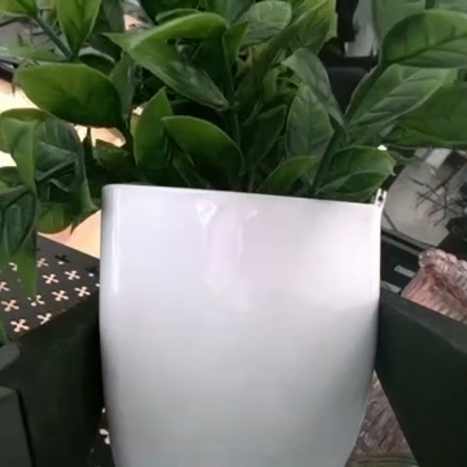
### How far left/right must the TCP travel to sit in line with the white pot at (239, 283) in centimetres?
0.4 centimeters to the left or so.

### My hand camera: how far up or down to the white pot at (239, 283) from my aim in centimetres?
Nudge it 2.2 centimeters up.

